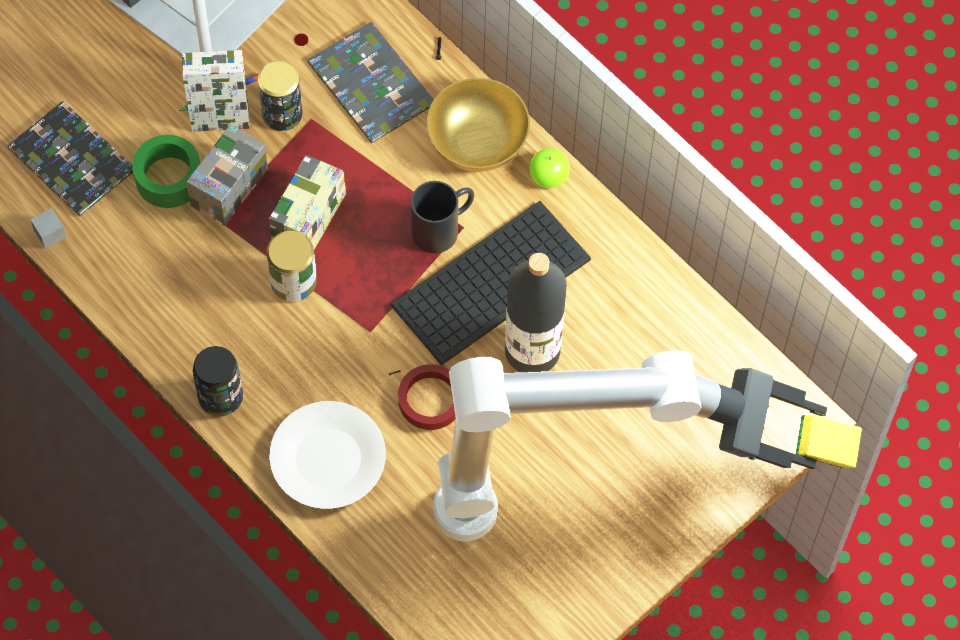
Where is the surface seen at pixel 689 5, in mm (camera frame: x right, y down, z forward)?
(426, -639, 5527)

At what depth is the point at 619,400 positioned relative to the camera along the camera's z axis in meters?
3.855

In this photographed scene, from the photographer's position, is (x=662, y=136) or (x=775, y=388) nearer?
(x=775, y=388)

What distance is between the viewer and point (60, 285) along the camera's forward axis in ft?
14.133

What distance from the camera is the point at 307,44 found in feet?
14.769

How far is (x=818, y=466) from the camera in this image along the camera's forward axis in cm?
468.1

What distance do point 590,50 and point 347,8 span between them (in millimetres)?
1045

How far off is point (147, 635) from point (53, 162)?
817 mm

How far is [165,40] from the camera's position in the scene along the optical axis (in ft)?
14.742

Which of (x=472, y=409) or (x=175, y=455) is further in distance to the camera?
(x=175, y=455)

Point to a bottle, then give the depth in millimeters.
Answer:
[535, 315], 4054 millimeters

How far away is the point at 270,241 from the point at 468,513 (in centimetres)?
54.3

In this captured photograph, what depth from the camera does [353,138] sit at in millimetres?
4427

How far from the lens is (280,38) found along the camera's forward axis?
450.6 cm

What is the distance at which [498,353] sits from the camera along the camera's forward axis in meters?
4.268

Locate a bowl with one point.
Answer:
[478, 124]

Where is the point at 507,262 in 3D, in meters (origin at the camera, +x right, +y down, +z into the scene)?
(0.044, -0.091, 4.315)

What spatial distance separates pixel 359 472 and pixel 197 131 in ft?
2.160

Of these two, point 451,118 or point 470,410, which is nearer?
point 470,410
